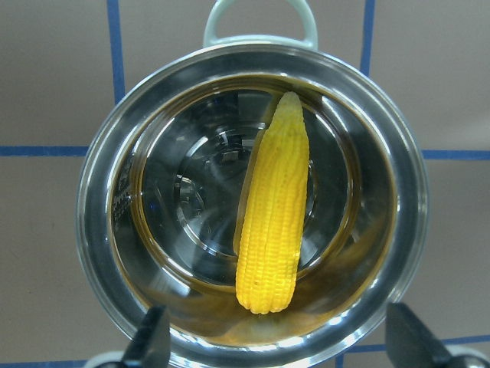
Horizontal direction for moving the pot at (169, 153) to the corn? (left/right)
right

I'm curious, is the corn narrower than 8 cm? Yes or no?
Yes.

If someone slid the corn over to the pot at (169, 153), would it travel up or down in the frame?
up

